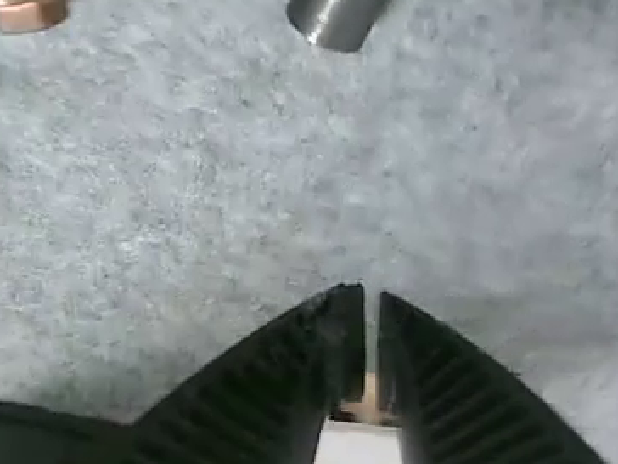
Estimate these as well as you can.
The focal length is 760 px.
From where this photo was taken, how far away is the surface at 615,96? (Unit: mm)
That's 170 mm.
Range to the surface at 90,169? (Unit: mm)
The surface at 90,169 sits about 208 mm away.
Not the pixel distance, the real one: how far is the surface at 615,96 from the surface at 323,60? (Unit: mm)
69 mm
Compare the depth of the surface at 114,384 and the surface at 102,140. Which is farther?
The surface at 114,384.
camera to the surface at 323,60 distance pls
(Unit: mm)
Estimated at 176 mm.
